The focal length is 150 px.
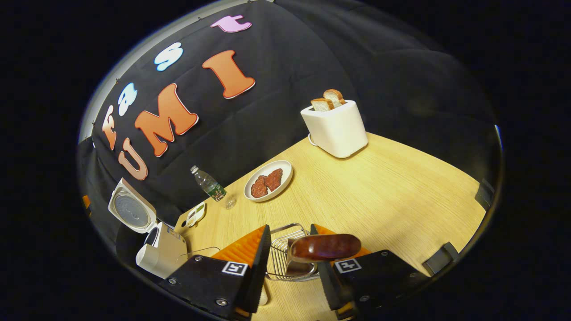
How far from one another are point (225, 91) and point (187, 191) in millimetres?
642

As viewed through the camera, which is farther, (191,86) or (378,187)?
(191,86)

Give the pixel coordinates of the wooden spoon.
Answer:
[323,247]

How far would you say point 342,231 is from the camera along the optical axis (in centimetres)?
20.8

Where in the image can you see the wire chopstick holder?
(285,249)

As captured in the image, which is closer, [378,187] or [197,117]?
[378,187]

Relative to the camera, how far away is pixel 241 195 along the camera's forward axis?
1.681 ft

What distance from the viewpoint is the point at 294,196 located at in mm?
359

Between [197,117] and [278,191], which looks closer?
[278,191]

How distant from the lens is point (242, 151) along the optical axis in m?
0.649

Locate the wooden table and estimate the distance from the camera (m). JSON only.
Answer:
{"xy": [392, 178], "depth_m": 0.230}

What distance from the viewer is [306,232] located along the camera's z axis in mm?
241

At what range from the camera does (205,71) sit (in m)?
0.437

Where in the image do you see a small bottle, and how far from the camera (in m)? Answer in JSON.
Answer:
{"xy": [208, 183], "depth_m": 0.426}

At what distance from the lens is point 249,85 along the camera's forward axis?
1.720 feet

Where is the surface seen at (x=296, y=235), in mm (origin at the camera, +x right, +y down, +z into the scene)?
(21, 160, 249)

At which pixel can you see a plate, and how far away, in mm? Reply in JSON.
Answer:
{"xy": [268, 180], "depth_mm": 471}

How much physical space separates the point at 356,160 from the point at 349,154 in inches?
0.99

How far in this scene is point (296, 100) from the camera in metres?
0.598

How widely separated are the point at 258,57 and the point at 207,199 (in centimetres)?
85.6

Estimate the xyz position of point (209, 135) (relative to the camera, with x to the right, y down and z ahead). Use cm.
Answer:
(-34.7, -14.6, 57.9)

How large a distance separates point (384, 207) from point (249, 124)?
23.58 inches

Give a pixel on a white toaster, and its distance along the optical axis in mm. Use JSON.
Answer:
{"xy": [335, 127], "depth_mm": 310}
